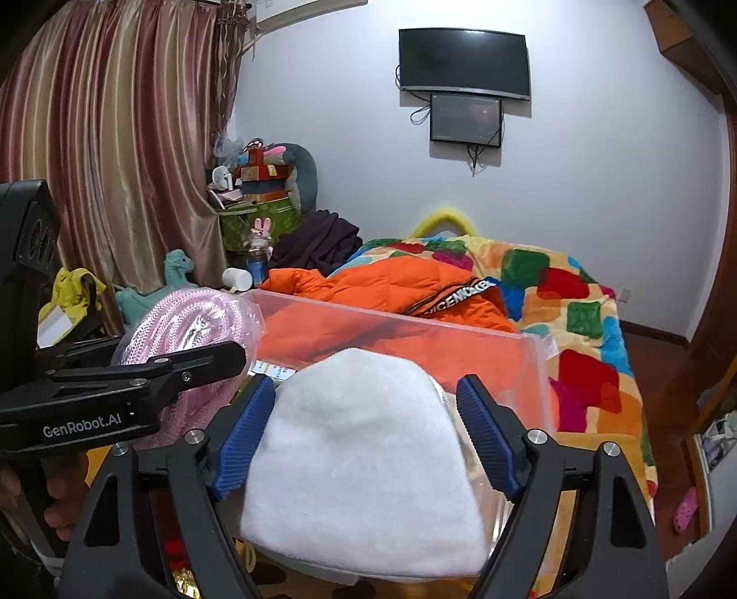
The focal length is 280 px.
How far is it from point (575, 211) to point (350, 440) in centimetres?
171.1

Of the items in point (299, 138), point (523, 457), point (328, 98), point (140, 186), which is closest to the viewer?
point (523, 457)

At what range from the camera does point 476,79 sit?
1.029 metres

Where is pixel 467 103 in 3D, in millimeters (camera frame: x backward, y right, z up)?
(-1117, 540, 1039)

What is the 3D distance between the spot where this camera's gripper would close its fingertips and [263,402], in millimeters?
49

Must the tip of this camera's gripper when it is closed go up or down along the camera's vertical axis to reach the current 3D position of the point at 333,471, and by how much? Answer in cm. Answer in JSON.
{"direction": "down", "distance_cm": 1.9}

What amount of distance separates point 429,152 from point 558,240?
2.922 feet

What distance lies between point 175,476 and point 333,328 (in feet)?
0.605

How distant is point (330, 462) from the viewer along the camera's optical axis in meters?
0.085

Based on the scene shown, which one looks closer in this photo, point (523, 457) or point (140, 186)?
point (523, 457)

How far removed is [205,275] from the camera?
5.479 feet

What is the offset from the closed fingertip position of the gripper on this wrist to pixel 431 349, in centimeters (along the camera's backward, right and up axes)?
(-7.9, 5.1, 0.3)

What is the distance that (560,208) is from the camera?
122.4 cm

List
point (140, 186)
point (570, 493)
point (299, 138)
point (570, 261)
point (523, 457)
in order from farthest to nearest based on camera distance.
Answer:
point (299, 138) > point (140, 186) > point (570, 261) > point (570, 493) > point (523, 457)

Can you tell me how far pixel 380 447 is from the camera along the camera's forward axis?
0.086 metres

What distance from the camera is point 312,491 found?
0.079 metres

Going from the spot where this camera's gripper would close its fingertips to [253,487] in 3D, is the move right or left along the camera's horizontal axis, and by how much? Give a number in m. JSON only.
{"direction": "left", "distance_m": 0.039}

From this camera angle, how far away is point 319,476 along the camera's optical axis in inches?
3.25

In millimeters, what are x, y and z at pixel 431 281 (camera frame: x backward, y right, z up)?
(-346, 86, 30)

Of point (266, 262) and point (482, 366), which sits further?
point (266, 262)

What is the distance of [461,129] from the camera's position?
1.204 meters

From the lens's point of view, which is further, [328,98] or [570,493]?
[328,98]

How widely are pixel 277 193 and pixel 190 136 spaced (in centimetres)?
73.8

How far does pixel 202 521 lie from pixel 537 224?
1.712 meters

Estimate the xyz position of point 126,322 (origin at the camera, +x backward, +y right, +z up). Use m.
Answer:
(-1.210, -1.343, -0.093)

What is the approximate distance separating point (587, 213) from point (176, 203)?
2409 mm

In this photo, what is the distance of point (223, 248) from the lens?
1.665 metres
